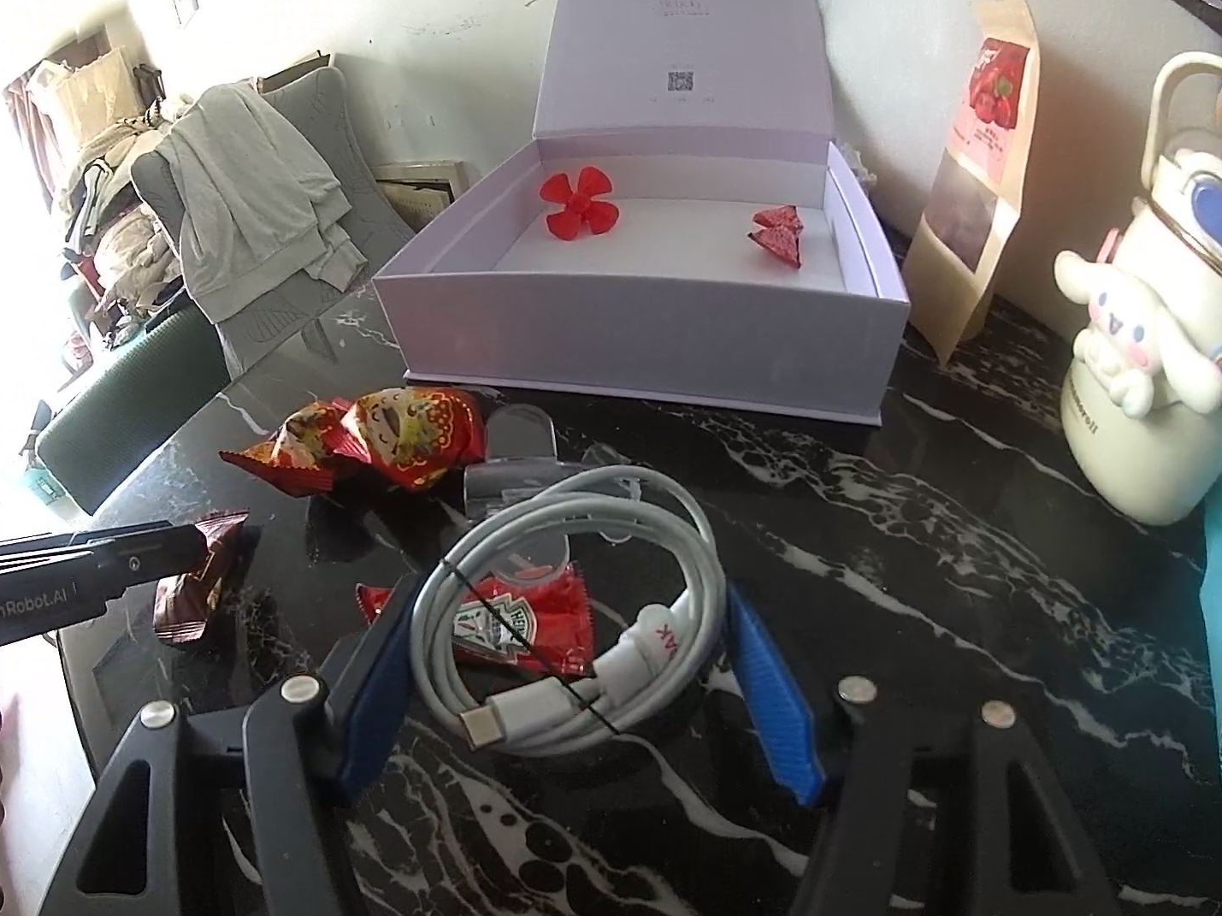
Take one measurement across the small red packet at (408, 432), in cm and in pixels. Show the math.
Physical size: about 3.8 cm
Edges: (408, 387), (408, 489)
Apparent size = 489 - 387 = 102 px
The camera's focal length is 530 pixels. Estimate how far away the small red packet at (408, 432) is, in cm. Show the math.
Depth = focal length * physical size / apparent size = 530 * 3.8 / 102 = 19.7 cm
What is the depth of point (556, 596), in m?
0.160
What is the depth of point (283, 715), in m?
0.063
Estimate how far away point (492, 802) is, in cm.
12.1
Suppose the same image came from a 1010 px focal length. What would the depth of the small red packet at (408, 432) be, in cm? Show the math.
Depth = focal length * physical size / apparent size = 1010 * 3.8 / 102 = 37.6 cm
